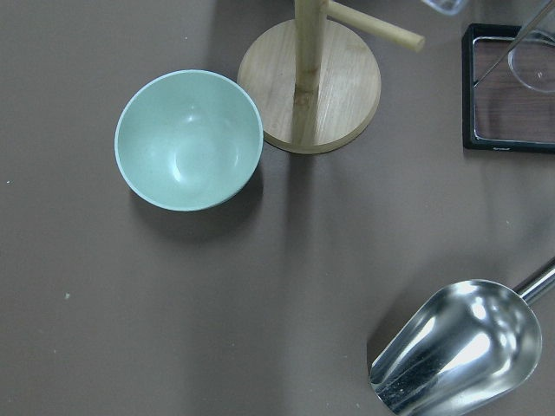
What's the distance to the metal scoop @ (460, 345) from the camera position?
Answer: 34.5 cm
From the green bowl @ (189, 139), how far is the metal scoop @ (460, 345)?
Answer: 31.8 cm
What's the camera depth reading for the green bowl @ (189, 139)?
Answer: 41.1 cm
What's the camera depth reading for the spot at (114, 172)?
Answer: 41.9 cm
